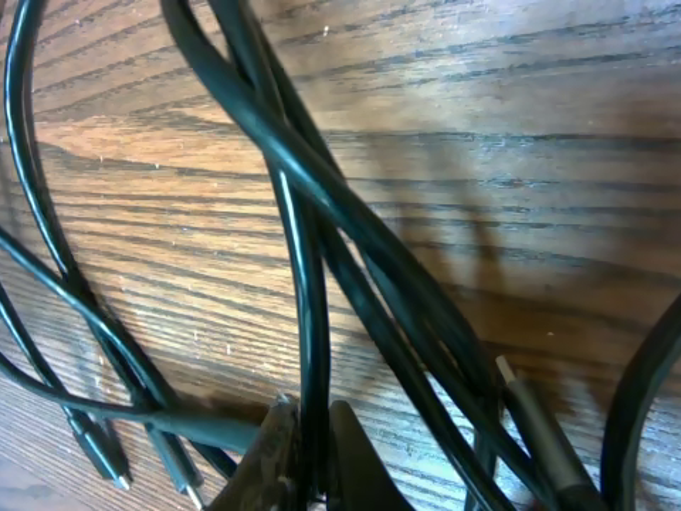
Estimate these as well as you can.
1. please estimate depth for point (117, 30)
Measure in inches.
Point (117, 30) sits about 4.9 inches away.
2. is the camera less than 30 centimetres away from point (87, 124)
yes
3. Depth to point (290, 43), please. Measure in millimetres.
Approximately 101 millimetres.
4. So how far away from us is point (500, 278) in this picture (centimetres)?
It's 9.3 centimetres away.
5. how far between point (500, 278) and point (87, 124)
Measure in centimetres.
I'd say 12.7 centimetres.
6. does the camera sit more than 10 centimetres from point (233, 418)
yes
